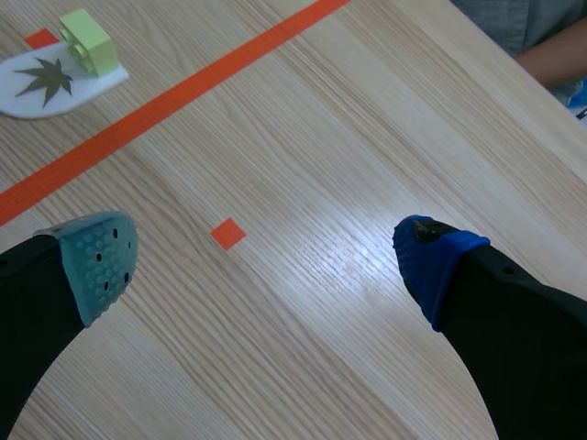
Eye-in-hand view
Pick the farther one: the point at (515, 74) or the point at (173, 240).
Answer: The point at (515, 74)
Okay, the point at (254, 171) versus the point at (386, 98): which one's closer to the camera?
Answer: The point at (254, 171)
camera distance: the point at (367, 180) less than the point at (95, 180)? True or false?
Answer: False
